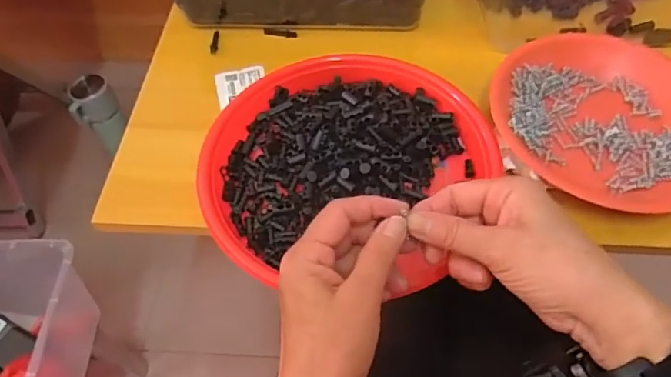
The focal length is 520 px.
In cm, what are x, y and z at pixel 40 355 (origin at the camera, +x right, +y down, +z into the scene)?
(-30.1, 17.0, 52.9)

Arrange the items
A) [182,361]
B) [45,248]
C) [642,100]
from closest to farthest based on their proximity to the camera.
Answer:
[642,100], [45,248], [182,361]

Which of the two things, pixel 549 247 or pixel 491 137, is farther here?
pixel 491 137

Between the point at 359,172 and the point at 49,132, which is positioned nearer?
the point at 359,172

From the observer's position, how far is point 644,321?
0.261 meters

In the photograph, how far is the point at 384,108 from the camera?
0.465m

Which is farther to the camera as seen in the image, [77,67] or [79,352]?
[77,67]

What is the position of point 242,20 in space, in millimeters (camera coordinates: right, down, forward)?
(-100, -180, 562)

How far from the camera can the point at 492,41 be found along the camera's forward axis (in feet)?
1.760

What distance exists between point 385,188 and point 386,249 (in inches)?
4.69

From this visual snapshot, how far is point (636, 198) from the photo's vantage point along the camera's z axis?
1.336ft

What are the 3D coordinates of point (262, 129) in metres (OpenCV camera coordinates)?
(-0.066, -0.053, 0.473)

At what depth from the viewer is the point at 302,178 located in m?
0.427

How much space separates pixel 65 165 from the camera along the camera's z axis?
1161 millimetres

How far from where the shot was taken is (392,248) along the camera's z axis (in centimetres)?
30.7

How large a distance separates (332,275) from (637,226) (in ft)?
0.832

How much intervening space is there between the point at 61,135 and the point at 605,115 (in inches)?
45.09

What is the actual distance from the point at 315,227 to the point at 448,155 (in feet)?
0.610

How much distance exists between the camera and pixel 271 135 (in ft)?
1.533

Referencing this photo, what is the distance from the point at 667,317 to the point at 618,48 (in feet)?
1.013

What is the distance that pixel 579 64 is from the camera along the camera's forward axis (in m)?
0.496

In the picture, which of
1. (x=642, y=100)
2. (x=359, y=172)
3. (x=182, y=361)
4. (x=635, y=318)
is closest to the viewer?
(x=635, y=318)

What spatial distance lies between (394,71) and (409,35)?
88mm
